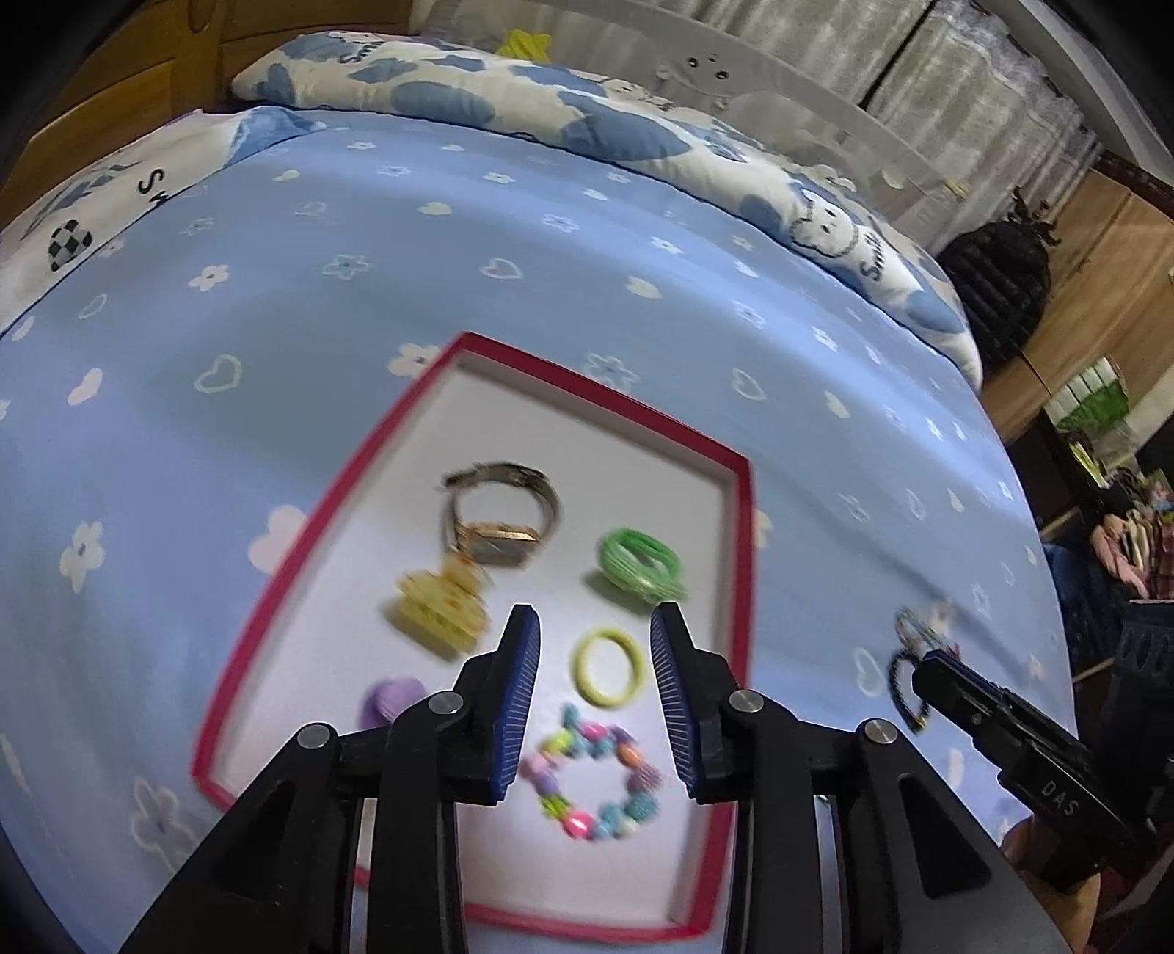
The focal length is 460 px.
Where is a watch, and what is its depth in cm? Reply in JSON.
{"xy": [495, 544], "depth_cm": 21.4}
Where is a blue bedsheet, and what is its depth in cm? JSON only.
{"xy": [312, 243], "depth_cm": 31.7}
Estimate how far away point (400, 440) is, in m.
0.237
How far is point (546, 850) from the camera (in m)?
0.152
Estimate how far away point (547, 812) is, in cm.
16.2
